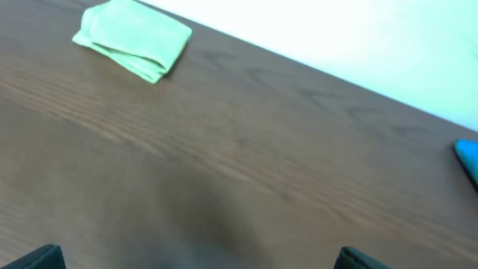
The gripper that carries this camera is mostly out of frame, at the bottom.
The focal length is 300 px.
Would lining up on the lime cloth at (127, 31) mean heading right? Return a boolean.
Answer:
False
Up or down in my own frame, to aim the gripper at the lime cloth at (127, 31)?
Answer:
up
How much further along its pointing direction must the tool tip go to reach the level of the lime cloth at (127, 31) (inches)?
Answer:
16.9
